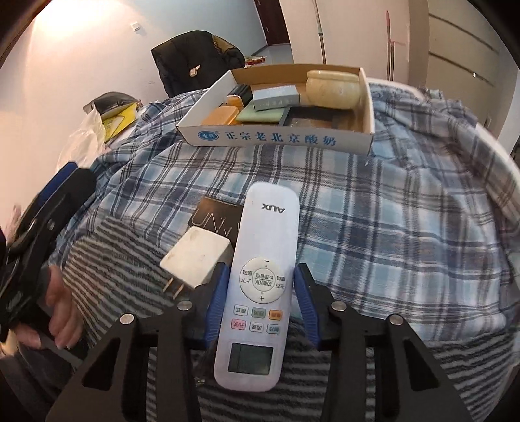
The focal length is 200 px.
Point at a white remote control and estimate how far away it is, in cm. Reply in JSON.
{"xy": [257, 309], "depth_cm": 10.6}
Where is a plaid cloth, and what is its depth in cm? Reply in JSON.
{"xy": [410, 230], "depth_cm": 13.8}
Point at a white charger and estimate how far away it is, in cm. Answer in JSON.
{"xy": [194, 257], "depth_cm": 14.8}
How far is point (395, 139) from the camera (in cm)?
18.8
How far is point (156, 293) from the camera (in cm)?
13.3
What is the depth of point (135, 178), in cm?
25.7
